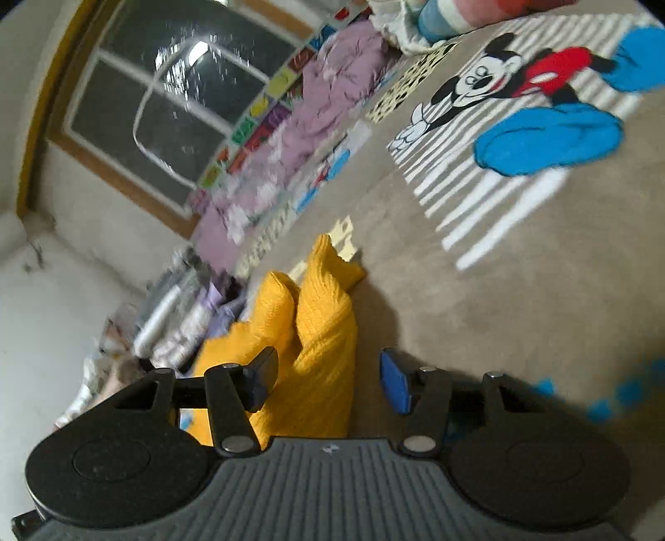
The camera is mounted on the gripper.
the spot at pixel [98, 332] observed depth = 172.0 cm
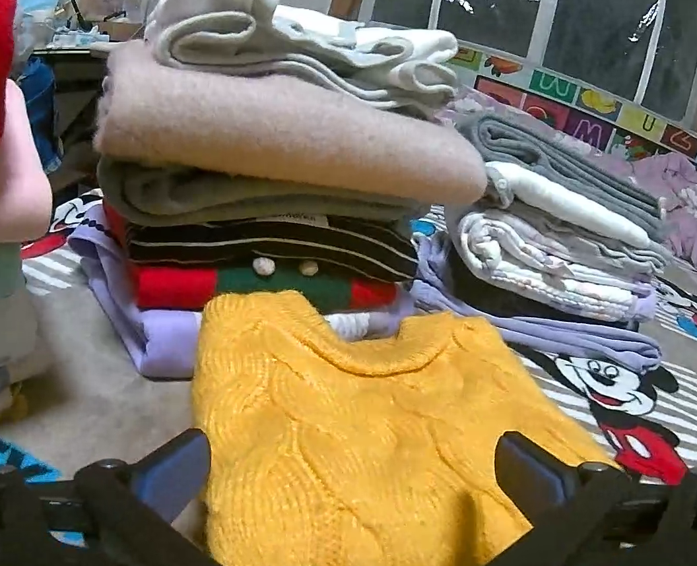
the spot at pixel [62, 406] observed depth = 23.4 cm
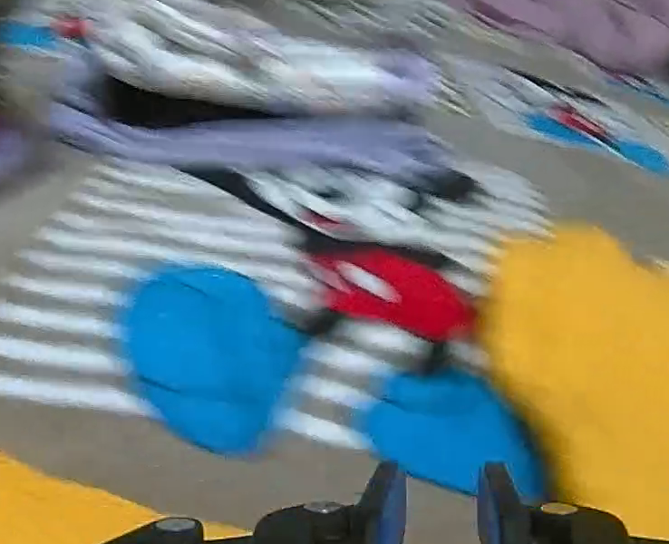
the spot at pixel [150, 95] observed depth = 43.3 cm
